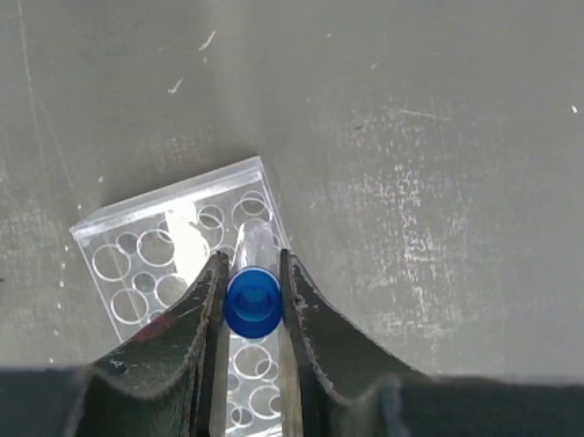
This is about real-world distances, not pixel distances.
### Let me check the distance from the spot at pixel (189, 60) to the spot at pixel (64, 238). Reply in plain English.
roughly 10 centimeters

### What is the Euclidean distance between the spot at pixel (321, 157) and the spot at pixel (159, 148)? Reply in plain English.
Best guess: 7 centimeters.

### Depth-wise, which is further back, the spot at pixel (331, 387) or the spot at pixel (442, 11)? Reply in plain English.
I'd go with the spot at pixel (442, 11).

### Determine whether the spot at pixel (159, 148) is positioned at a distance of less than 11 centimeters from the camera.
No.

